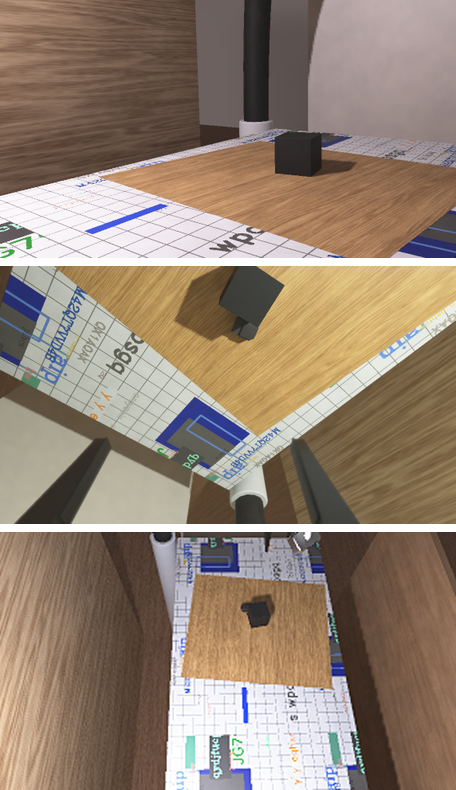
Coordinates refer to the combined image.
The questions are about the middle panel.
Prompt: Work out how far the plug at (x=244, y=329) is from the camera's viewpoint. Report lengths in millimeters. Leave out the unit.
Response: 333

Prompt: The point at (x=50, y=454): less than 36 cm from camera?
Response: no

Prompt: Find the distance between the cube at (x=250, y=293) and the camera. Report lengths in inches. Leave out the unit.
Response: 10.7

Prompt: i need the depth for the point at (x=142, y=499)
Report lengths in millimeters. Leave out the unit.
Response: 608

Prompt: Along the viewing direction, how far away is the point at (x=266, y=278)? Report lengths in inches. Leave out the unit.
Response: 10.3

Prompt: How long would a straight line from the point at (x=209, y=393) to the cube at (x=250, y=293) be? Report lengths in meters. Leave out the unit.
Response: 0.190

